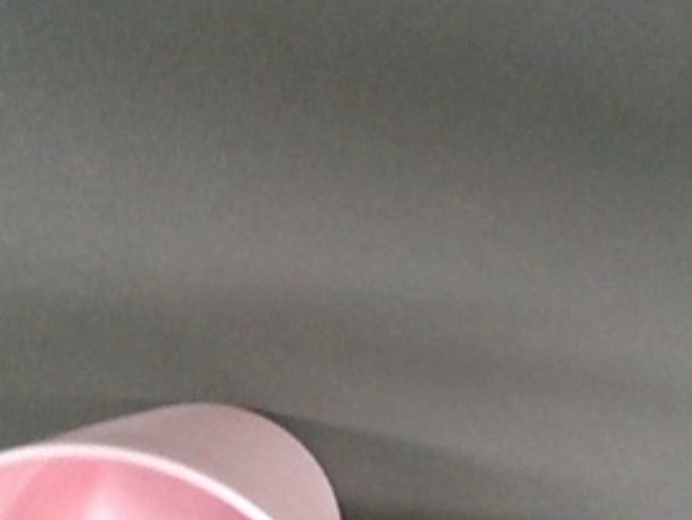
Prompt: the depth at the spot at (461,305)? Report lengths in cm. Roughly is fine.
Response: 21 centimeters

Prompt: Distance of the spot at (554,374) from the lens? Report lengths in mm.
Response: 213 millimeters

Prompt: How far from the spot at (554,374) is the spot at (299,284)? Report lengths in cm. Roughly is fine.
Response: 6 centimeters

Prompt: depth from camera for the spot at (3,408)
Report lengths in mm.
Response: 218 millimeters

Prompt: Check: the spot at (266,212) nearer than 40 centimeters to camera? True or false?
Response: true

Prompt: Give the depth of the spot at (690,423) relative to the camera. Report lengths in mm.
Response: 211 millimeters

